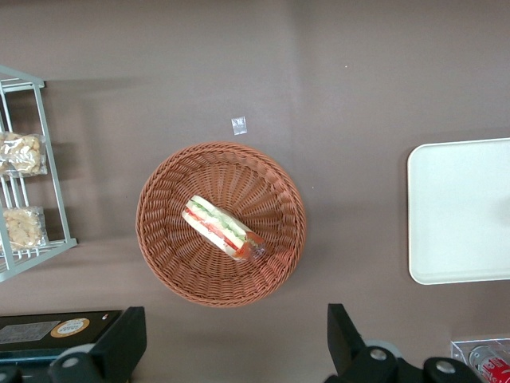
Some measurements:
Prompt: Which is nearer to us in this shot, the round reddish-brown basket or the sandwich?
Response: The sandwich.

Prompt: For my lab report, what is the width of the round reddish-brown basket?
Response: 0.293 meters.

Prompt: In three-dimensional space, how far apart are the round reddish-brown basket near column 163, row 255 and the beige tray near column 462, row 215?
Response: 0.555 meters.

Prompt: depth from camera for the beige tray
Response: 0.566 meters.

